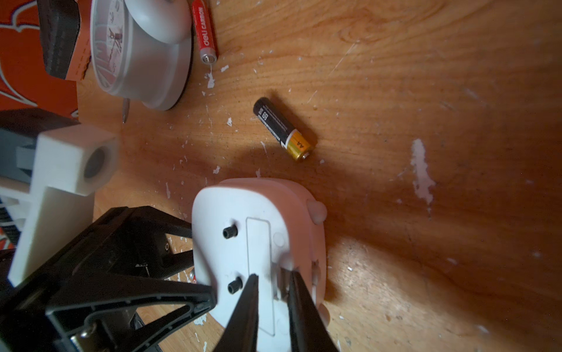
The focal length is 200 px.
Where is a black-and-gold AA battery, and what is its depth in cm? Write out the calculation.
Location: (282, 129)
Edge pixels: (257, 100), (306, 156)
Size in the image = √((306 - 257)² + (156 - 100)²) = 74 px
Physical size ≈ 4.9 cm
Depth = focal length · physical size / size in the image = 200 · 4.9 / 74 = 13.2 cm
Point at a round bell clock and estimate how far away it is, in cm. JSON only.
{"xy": [137, 52], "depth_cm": 16.5}
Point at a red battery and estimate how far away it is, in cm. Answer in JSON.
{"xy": [205, 30], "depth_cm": 16.6}
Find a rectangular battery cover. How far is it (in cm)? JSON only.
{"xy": [258, 243], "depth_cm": 10.3}
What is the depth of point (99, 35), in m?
0.212
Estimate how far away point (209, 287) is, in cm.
13.1
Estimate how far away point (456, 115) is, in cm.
8.4
